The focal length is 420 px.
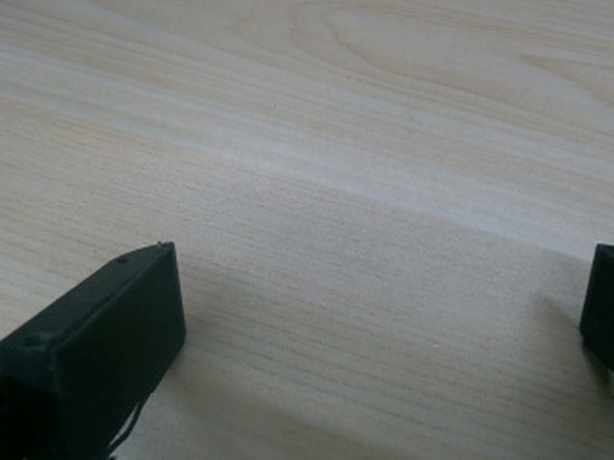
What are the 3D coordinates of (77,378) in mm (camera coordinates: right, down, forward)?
(-31, 20, 59)

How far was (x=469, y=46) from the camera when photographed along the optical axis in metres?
0.141

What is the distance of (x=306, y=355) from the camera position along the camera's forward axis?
9.8 cm

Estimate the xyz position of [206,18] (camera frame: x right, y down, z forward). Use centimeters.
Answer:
(-3.6, -7.7, 15.5)

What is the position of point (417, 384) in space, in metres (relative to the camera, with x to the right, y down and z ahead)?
(0.025, 0.035, 0.093)

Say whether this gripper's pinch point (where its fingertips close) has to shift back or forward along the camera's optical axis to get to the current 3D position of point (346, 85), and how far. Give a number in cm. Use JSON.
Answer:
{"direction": "forward", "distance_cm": 2.5}

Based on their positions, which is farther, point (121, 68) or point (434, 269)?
point (121, 68)

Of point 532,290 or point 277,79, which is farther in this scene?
point 277,79

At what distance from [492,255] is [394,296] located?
0.094 feet

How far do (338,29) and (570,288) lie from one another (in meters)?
0.114

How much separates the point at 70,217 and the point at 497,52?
5.70 inches

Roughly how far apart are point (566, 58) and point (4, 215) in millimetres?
182

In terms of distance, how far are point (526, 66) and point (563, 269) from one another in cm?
7.4

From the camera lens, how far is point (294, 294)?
0.105m

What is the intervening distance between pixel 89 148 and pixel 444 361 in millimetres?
118

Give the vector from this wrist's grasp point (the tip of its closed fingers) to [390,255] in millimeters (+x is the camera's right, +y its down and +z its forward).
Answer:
(3, -2, -3)

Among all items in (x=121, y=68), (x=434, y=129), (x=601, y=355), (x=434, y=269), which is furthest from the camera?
(x=121, y=68)

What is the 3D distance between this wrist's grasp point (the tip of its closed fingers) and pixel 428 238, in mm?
15

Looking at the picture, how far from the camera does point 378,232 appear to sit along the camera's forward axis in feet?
0.364

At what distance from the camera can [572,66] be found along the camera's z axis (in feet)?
0.440

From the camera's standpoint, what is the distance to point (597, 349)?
87mm

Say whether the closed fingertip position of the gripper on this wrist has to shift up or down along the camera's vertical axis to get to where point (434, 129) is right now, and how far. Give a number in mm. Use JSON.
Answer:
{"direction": "up", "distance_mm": 40}

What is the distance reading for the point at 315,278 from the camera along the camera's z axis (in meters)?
0.107

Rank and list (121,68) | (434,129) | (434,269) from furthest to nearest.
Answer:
(121,68) > (434,129) > (434,269)

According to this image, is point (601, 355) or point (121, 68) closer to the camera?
point (601, 355)

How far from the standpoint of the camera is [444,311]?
3.94 inches

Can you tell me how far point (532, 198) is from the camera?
0.112 meters
